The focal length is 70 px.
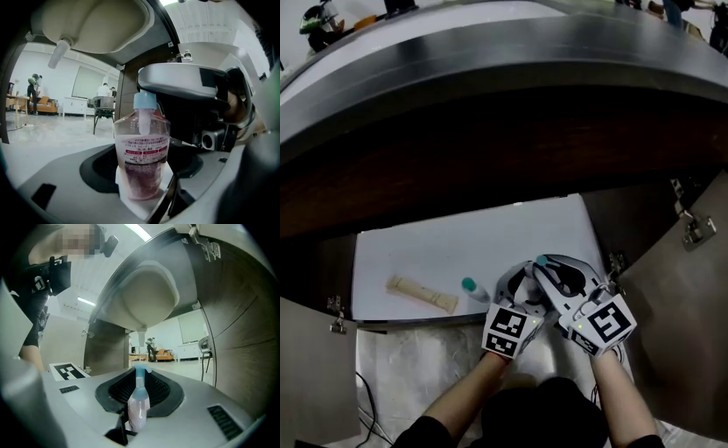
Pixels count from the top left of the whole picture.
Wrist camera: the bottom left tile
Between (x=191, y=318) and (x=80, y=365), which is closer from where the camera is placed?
(x=80, y=365)

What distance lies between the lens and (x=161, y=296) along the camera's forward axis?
26.8 centimetres

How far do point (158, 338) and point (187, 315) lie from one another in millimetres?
2323

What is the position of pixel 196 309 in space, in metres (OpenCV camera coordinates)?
(0.383, -0.175, 0.345)

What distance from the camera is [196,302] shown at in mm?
333

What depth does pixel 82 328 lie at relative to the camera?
16.69 inches

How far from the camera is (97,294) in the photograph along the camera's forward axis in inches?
92.68

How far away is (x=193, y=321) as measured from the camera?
3.079m

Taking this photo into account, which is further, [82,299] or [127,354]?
[82,299]

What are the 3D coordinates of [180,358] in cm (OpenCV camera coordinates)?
(191.9, 108.8, 272.6)

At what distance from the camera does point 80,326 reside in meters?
0.416

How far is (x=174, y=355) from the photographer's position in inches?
129.58

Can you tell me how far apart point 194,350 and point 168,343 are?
1.599 metres

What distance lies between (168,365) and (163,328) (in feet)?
8.670

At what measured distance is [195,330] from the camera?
294.3 centimetres

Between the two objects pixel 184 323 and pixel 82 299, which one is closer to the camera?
pixel 82 299

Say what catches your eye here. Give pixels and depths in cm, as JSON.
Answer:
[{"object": "sink bowl", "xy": [149, 298], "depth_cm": 26.3}]

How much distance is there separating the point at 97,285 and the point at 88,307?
1714mm
